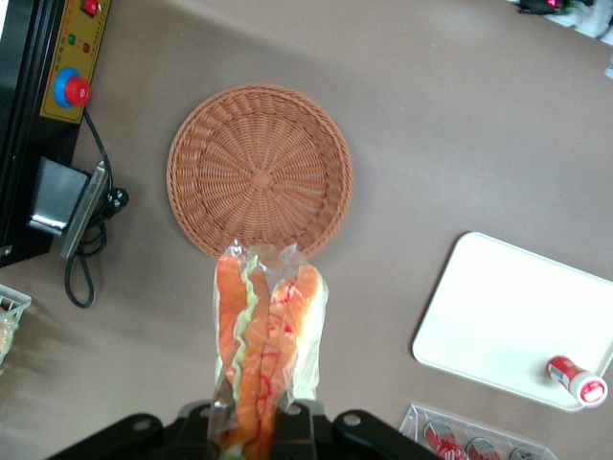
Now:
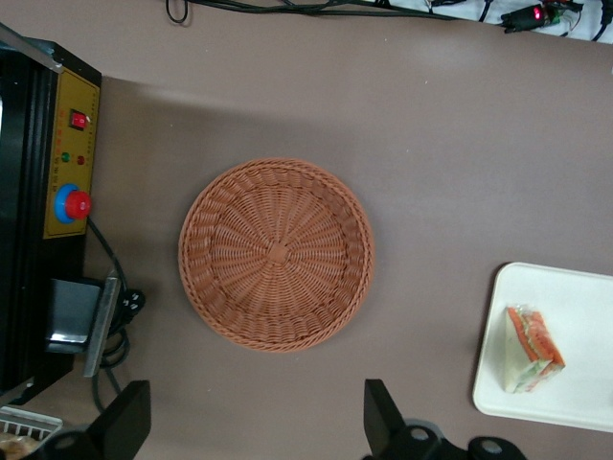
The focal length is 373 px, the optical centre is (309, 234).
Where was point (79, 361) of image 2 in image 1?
[56, 246]
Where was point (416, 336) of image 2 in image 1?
[373, 282]
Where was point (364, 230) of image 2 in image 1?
[346, 172]
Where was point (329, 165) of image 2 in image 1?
[325, 106]
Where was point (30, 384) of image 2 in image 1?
[8, 251]
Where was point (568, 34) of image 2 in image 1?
[576, 28]
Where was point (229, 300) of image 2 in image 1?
[208, 215]
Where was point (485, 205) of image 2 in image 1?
[461, 175]
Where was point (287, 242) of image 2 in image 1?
[272, 171]
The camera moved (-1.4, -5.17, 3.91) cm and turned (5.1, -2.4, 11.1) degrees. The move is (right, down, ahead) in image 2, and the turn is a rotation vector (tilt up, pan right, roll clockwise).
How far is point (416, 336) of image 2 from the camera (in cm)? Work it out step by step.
In image 1: (373, 282)
Lens distortion: small
Without the rotation = (373, 282) rotated by (-5.1, 2.4, -11.1) degrees = (402, 301)
Shift in y = 301 - 336 = -35 px
Pixels from centre = 301 - 234 = 67 px
Depth = (focal length * move down - pixels from centre * move ahead) / shift = (373 * (-5.17) - 67 * 3.91) / (-35) = (-1928.41 - 261.97) / (-35) = -2190.38 / (-35) = 62.6 cm
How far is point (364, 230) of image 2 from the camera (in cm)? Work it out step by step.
In image 1: (346, 172)
Lens distortion: small
Without the rotation = (346, 172) rotated by (-5.1, 2.4, -11.1) degrees = (352, 198)
Shift in y = 198 - 230 = -32 px
Pixels from centre = 198 - 234 = -36 px
Depth = (focal length * move down - pixels from centre * move ahead) / shift = (373 * (-5.17) - (-36) * 3.91) / (-32) = (-1928.41 - (-140.76)) / (-32) = -1787.65 / (-32) = 55.9 cm
